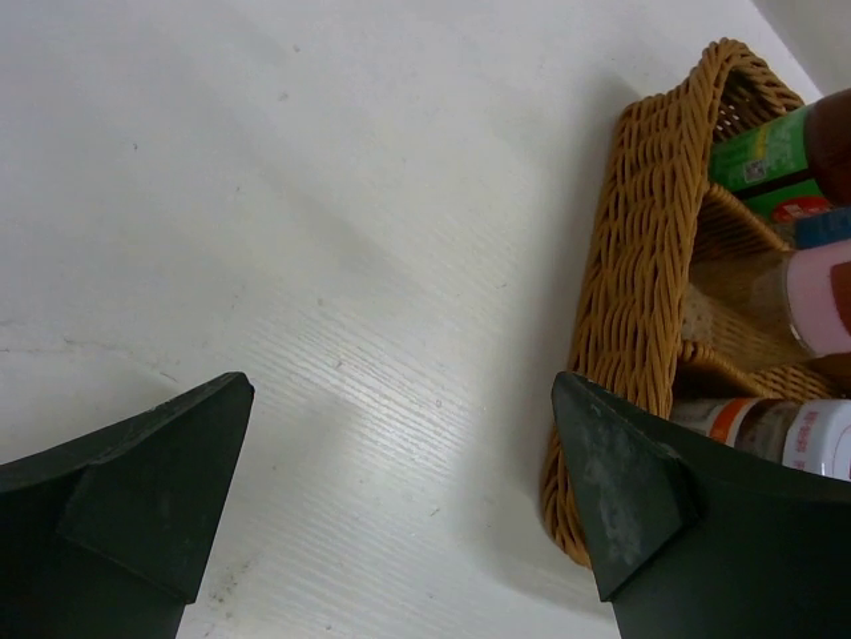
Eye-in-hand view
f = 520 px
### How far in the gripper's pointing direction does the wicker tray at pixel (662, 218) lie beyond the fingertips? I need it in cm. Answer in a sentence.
The fingertips would come level with the wicker tray after a forward move of 11.2 centimeters.

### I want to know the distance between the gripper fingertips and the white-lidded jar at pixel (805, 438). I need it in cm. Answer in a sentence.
The distance from the fingertips to the white-lidded jar at pixel (805, 438) is 14.8 centimeters.

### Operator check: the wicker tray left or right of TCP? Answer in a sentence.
Aligning the TCP with the wicker tray requires a shift to the right.

